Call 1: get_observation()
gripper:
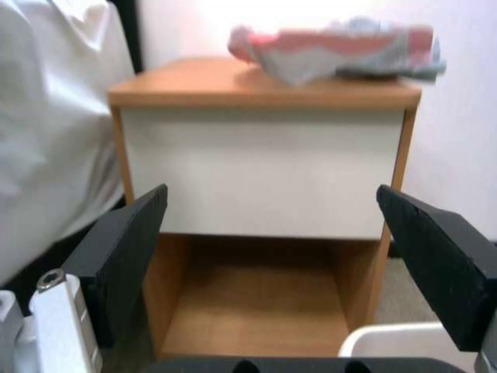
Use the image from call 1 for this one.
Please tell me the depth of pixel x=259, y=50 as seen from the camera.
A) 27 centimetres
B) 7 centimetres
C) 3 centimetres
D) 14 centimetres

A)

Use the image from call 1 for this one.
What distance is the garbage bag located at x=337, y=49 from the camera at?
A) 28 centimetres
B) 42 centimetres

A)

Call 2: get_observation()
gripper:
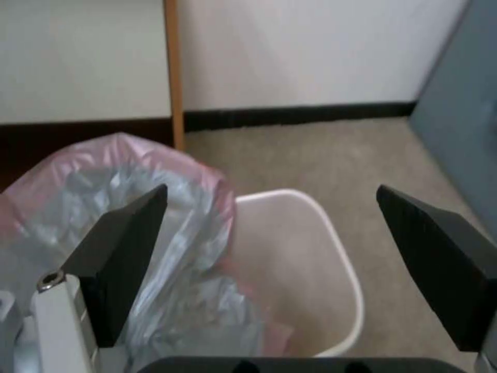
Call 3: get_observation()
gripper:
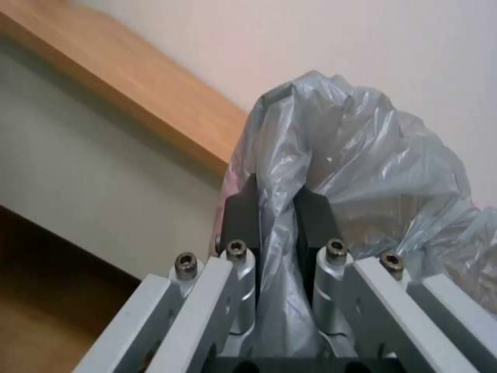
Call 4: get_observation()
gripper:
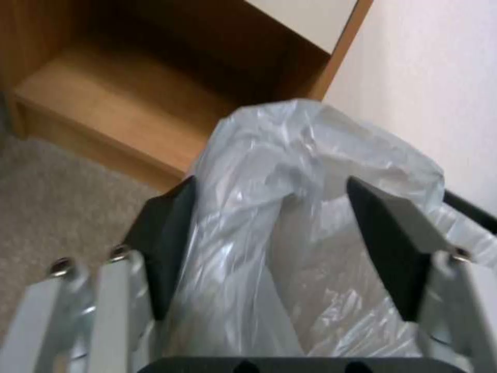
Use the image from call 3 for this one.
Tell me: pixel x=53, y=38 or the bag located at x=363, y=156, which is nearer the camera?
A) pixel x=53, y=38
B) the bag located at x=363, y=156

B)

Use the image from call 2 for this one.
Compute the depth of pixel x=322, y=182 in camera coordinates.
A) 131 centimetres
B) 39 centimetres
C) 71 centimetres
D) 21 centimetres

C)

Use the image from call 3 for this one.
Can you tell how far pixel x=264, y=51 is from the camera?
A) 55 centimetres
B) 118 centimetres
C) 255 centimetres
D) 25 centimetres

A)

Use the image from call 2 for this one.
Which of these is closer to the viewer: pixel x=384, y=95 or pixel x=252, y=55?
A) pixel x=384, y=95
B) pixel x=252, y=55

B)

